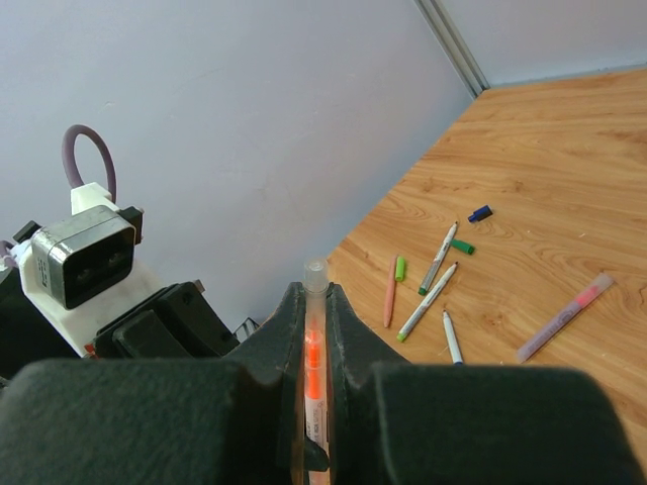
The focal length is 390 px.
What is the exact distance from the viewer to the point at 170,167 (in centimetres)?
72.0

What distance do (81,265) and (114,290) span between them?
36 mm

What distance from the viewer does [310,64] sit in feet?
2.494

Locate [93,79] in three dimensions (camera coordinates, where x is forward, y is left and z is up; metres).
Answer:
(0.646, 0.377, 0.267)

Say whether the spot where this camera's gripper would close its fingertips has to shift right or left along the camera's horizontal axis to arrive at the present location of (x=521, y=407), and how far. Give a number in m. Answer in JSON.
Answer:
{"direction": "right", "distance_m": 0.023}

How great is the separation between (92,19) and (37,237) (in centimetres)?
61.2

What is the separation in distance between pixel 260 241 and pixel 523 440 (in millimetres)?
797

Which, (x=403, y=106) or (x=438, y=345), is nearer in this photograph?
(x=438, y=345)

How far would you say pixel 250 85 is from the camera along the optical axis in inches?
28.84

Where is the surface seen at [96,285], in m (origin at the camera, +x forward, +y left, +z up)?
(0.208, 0.120, -0.024)

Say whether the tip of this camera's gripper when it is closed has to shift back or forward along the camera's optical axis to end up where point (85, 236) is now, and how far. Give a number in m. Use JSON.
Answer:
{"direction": "forward", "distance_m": 0.040}

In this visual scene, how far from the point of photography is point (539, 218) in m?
0.496

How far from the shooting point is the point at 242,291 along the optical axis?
82.8 centimetres

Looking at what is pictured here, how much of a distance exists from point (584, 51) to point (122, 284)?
75.9cm

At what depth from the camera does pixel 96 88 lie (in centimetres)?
65.1

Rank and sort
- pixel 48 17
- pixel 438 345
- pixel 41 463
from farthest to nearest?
pixel 48 17 > pixel 438 345 > pixel 41 463

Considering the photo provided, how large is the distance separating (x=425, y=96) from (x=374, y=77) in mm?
130

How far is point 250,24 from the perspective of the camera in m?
0.706

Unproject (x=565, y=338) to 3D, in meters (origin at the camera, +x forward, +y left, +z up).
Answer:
(0.371, -0.233, -0.094)

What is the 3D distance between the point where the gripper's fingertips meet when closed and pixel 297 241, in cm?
69.5

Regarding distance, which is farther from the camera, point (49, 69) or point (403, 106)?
point (403, 106)

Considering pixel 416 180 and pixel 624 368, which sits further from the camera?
pixel 416 180

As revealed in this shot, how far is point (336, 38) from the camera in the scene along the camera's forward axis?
0.765 m

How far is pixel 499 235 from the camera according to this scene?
0.522 meters

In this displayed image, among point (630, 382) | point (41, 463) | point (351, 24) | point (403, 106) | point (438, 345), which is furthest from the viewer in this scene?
point (403, 106)

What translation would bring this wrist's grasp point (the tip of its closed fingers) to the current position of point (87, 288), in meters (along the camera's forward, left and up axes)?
(0.054, 0.115, -0.006)

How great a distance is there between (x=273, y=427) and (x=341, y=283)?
2.150ft
